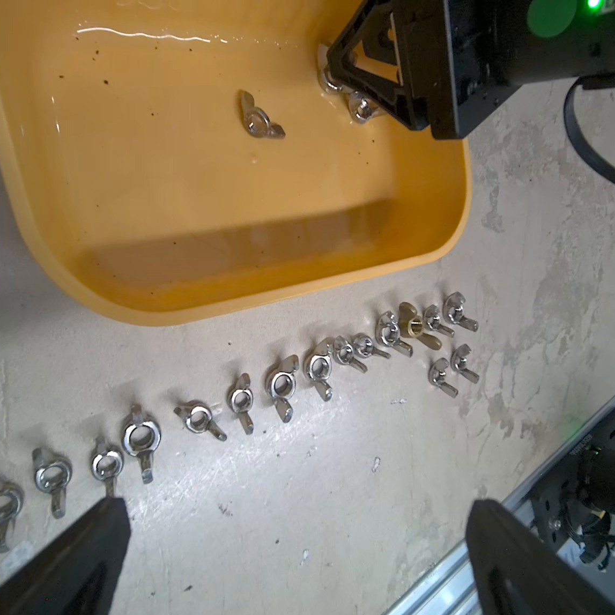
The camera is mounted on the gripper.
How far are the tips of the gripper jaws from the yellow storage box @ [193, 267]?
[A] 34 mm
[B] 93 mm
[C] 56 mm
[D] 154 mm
D
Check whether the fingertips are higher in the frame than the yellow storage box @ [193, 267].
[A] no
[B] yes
A
